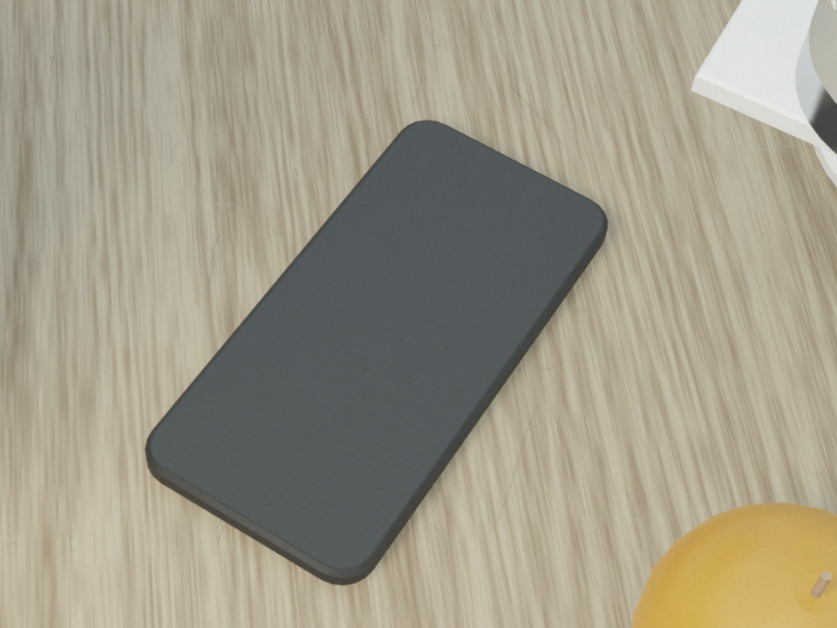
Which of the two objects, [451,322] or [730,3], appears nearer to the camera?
[451,322]

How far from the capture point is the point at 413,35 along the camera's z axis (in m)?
0.62

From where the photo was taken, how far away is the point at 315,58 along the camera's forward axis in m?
0.61

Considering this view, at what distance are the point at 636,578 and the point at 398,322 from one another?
0.351 feet

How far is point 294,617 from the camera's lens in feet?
1.62

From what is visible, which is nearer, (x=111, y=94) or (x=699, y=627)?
(x=699, y=627)

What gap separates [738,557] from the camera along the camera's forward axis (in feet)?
1.44

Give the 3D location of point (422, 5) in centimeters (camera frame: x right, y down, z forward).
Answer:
(0.1, -11.1, 62.8)

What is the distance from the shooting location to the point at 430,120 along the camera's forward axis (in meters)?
0.59

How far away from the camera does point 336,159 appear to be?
58.6 cm

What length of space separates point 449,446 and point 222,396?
69 mm

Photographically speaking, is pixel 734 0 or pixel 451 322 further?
pixel 734 0

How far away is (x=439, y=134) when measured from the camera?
58.4cm

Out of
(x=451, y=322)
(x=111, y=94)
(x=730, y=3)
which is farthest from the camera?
(x=730, y=3)

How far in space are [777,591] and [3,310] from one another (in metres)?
0.26

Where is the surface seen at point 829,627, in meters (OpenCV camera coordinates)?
(0.100, 0.076, 0.425)

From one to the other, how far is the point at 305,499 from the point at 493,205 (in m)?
0.12

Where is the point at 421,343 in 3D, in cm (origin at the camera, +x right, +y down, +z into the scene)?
(0.1, 0.9, 53.8)

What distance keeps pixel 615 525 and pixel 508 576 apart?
0.04m

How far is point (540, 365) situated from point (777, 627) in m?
0.14

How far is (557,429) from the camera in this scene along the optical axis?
53.3cm

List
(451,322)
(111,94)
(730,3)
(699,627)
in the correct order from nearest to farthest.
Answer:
(699,627) → (451,322) → (111,94) → (730,3)

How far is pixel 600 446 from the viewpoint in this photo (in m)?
0.53
